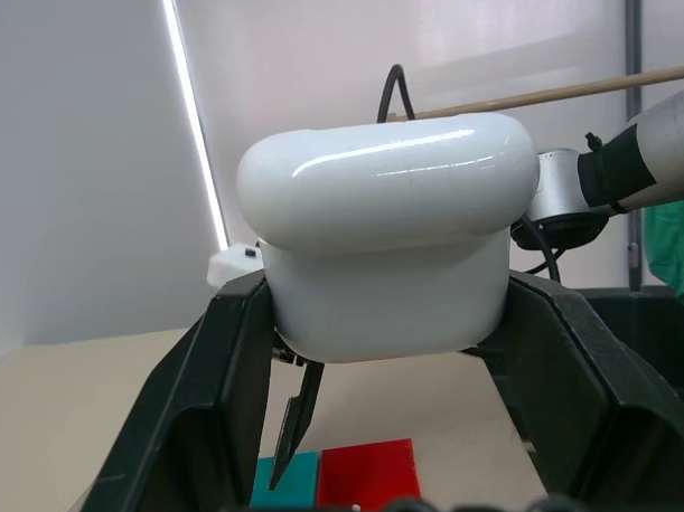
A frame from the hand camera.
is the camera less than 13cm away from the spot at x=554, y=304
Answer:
yes
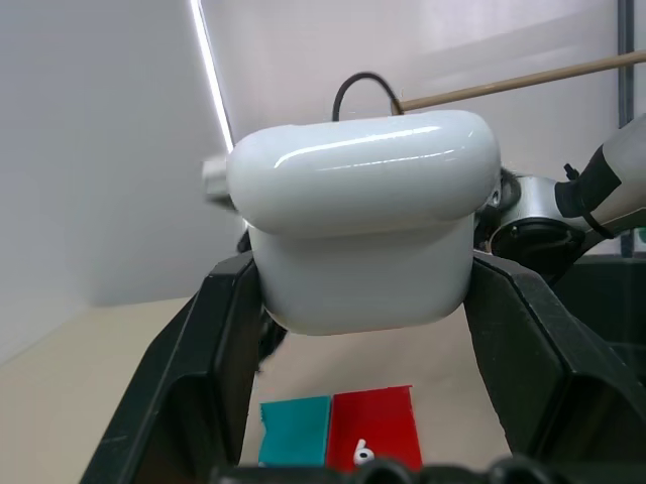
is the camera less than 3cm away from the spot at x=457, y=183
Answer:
no
